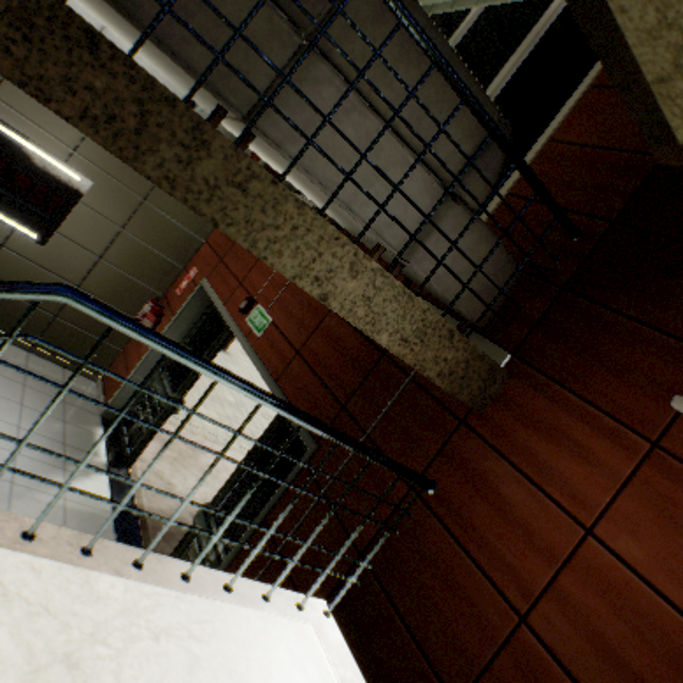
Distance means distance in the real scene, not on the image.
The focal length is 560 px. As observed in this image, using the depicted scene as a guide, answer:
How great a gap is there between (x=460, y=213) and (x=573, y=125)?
1564 millimetres

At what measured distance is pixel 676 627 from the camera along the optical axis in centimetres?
214

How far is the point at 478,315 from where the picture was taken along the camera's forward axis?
3418mm

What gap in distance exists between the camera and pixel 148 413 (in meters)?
7.43

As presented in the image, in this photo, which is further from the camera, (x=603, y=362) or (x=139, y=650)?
(x=603, y=362)

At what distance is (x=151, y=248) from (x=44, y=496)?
146 inches

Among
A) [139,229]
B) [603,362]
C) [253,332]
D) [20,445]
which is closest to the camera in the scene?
[20,445]

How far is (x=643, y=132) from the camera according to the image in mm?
3020

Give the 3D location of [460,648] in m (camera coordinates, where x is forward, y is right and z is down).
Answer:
(2.73, 0.58, 1.46)

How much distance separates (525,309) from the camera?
3406 millimetres

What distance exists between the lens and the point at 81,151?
7307mm

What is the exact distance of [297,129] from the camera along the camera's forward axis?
246cm

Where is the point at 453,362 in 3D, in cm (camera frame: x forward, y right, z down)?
(302, 62, 11)

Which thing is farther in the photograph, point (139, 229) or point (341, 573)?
point (139, 229)

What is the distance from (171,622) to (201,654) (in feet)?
0.60

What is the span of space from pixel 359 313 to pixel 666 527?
1.61 m

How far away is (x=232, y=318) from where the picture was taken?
20.9 ft

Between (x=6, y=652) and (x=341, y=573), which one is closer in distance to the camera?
(x=6, y=652)

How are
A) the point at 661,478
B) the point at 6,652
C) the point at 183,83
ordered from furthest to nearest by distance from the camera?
the point at 183,83 → the point at 661,478 → the point at 6,652

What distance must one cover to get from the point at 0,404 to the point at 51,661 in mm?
5319

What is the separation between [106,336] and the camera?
7.23 ft

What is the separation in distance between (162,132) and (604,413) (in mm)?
2353

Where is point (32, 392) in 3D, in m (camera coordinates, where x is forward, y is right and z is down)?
(7.19, -3.71, 0.59)
